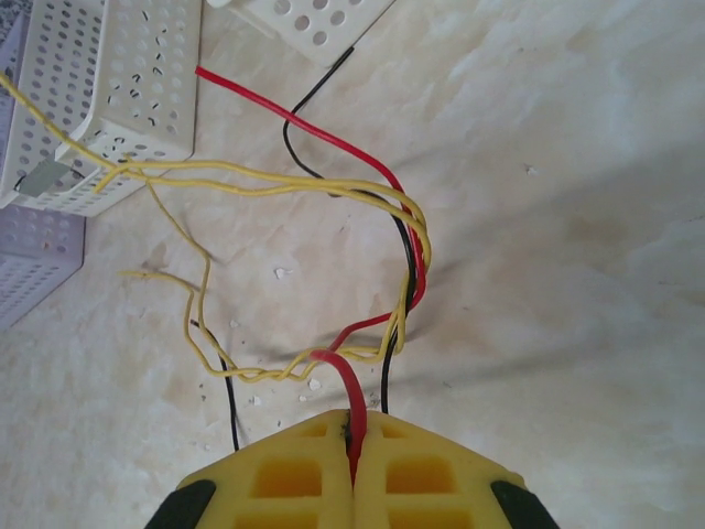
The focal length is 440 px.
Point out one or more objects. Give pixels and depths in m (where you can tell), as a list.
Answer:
- black wire (288,143)
- perforated basket (121,76): 0.313 m
- red strand (349,386)
- yellow strands (277,189)

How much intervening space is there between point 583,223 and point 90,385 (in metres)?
0.425

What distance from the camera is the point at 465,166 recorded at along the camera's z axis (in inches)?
7.96

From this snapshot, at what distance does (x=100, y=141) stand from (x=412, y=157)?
241mm

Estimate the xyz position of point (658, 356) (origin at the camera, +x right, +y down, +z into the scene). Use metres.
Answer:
(0.103, 0.029, 0.144)

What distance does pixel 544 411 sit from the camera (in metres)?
0.162

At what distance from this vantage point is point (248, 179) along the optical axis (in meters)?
0.306

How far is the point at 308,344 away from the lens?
242 millimetres

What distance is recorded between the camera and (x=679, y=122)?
15.3 centimetres

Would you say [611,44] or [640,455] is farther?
[611,44]

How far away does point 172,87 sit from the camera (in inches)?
13.84

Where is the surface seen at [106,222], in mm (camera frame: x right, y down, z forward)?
(-257, -49, 448)

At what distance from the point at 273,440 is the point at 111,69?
33.1cm

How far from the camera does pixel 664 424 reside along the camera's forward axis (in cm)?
13.9

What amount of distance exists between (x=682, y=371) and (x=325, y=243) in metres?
0.171

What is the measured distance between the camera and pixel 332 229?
24.7cm

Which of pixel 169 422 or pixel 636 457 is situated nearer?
pixel 636 457

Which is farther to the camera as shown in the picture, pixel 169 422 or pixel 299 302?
pixel 169 422
